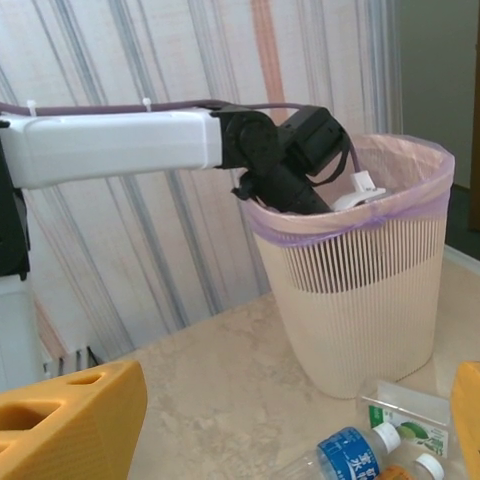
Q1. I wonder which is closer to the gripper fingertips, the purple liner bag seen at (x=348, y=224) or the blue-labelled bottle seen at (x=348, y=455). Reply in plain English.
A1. Between the blue-labelled bottle seen at (x=348, y=455) and the purple liner bag seen at (x=348, y=224), the end-of-arm tool is nearest to the purple liner bag.

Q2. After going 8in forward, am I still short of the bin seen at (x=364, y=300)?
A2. yes

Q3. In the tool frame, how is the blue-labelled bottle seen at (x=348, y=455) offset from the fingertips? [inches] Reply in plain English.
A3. In the gripper frame, the offset from the fingertips to the blue-labelled bottle seen at (x=348, y=455) is 2.1in right, 12.8in down and 7.9in forward.

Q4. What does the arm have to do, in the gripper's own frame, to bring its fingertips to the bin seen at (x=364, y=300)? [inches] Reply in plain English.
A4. In the end effector's own frame, reaching the bin seen at (x=364, y=300) takes a move of 3.0in right, 7.9in down and 12.3in forward.

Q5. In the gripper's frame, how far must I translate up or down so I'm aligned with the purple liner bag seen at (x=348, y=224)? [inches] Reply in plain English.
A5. The up/down offset of the purple liner bag seen at (x=348, y=224) from the tool axis, in the gripper's own frame, is 3.7in down.

